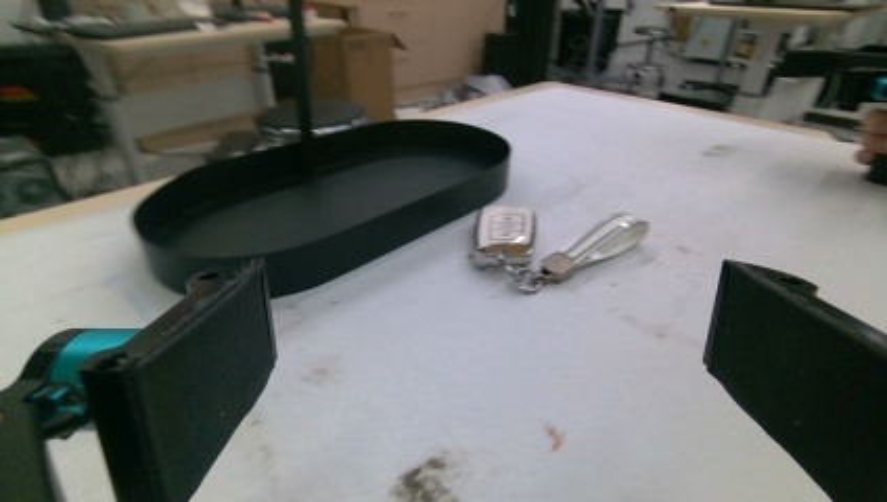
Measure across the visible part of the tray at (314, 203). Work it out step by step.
Real size ~ 25.2 cm
Edge pixels: (146, 254), (507, 164)
Size in pixels = sqrt((507 - 146)**2 + (254 - 164)**2) = 372 px
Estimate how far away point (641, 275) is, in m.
0.284
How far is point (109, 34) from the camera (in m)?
1.154
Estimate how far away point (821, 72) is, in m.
0.403
